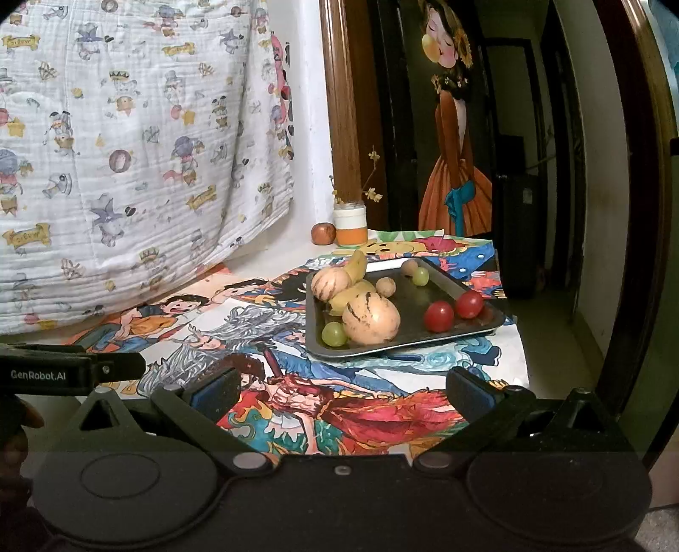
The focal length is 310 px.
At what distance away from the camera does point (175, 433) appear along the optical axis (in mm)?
66

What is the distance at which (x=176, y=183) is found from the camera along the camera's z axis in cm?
43.6

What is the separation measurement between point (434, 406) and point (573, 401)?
0.150 m

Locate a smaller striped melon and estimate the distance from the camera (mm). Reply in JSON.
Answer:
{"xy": [331, 285], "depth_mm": 392}

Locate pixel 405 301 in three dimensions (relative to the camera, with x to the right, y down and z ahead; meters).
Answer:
(0.081, 0.012, 0.405)

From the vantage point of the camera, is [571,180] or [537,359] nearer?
[537,359]

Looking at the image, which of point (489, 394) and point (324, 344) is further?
point (324, 344)

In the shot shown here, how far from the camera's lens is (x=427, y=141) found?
104.8 cm

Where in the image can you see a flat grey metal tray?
(441, 293)

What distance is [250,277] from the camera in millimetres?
589

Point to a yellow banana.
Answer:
(357, 268)

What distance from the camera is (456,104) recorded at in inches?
43.84

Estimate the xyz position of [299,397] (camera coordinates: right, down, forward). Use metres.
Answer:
(-0.033, 0.081, 0.233)

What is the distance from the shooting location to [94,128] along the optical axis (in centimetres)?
29.1

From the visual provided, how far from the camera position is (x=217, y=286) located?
53.8 centimetres

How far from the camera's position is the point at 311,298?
41.5 centimetres

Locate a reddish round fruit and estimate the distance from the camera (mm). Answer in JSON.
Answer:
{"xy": [324, 234], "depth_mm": 814}

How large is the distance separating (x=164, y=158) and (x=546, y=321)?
197.3cm

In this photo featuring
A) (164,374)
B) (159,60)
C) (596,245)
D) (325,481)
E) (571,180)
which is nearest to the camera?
(325,481)

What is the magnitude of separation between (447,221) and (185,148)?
103.3 cm

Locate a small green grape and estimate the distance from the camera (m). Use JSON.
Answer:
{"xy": [333, 333], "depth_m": 0.305}

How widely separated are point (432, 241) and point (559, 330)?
1327mm
